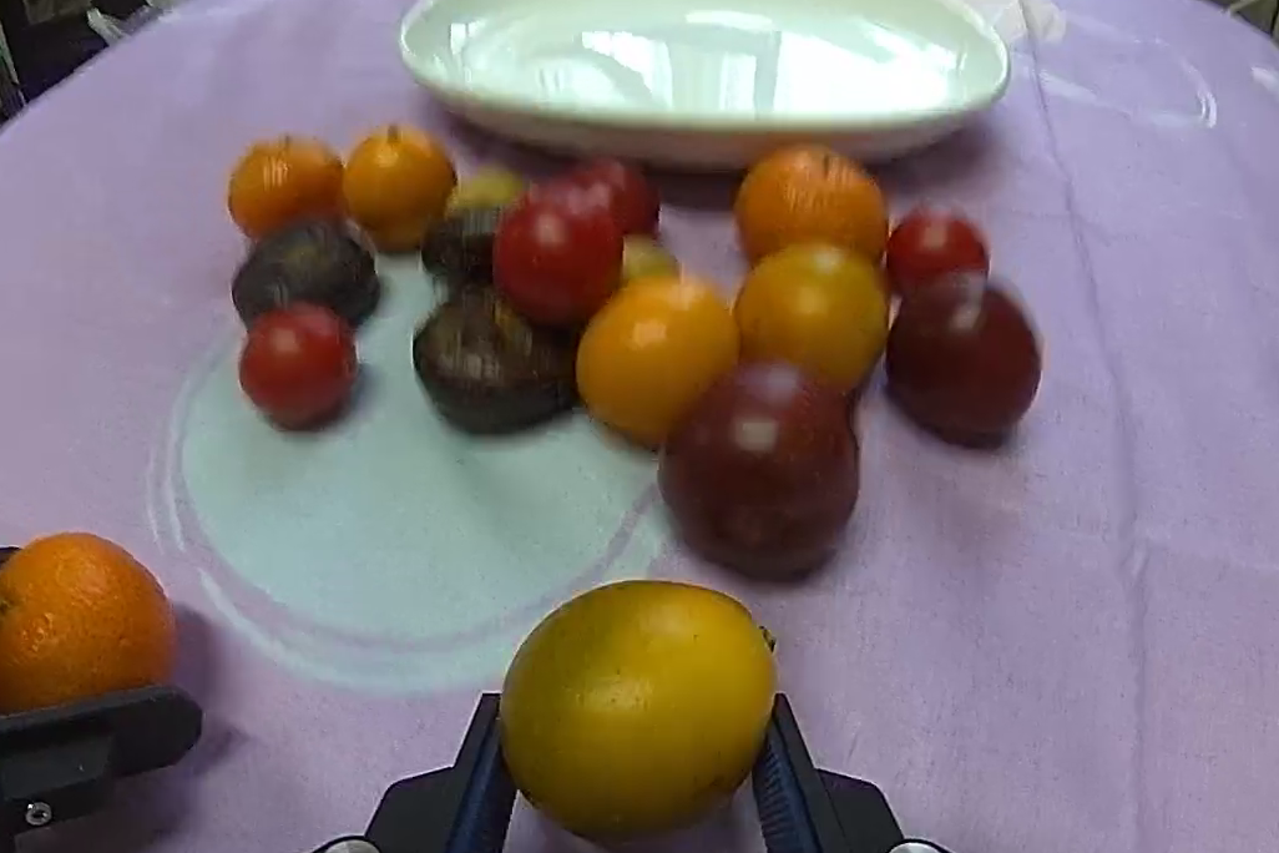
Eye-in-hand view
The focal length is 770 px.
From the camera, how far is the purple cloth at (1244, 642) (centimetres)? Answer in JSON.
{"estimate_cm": 14.0}
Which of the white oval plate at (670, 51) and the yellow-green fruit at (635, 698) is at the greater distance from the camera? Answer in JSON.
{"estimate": "white oval plate"}
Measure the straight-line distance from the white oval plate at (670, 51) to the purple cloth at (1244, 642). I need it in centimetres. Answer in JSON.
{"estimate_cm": 31.7}
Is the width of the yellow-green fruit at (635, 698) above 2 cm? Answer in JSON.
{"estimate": true}
